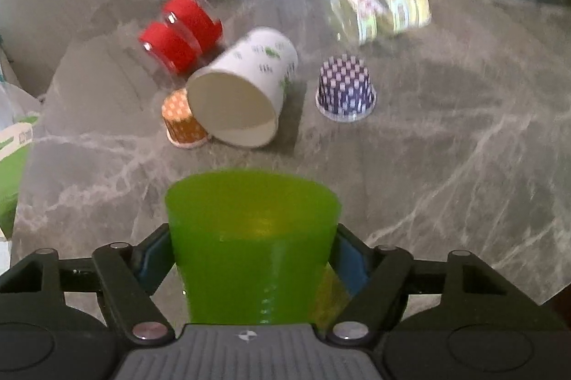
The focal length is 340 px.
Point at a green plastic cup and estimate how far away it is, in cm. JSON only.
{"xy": [254, 247], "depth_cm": 10.1}
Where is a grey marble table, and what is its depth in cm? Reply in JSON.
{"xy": [463, 165], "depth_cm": 20.6}
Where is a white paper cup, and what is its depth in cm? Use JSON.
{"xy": [243, 92], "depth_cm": 22.3}
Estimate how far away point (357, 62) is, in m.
0.250
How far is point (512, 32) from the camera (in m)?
0.274
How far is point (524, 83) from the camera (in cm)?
23.2
